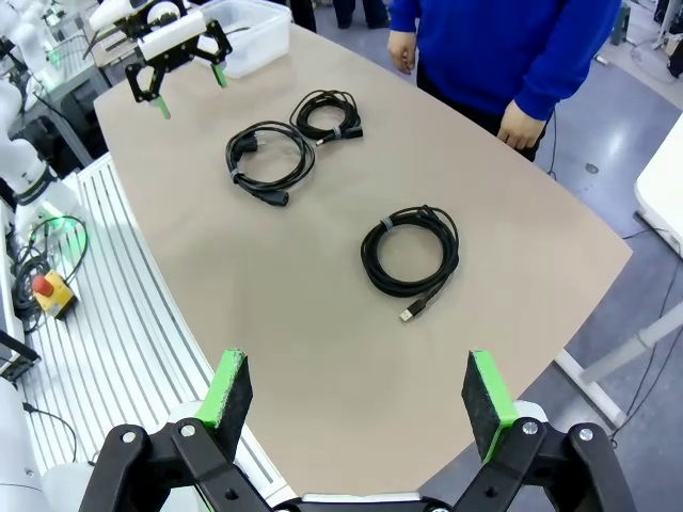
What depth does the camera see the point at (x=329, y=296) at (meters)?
0.506 meters.
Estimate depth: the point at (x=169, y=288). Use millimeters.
532 millimeters.
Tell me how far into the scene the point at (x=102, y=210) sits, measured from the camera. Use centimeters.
84.9 centimeters.
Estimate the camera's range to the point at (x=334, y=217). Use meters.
0.574 meters.
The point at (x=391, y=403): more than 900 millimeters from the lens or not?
No.
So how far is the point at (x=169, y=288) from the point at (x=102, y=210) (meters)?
0.510 meters.
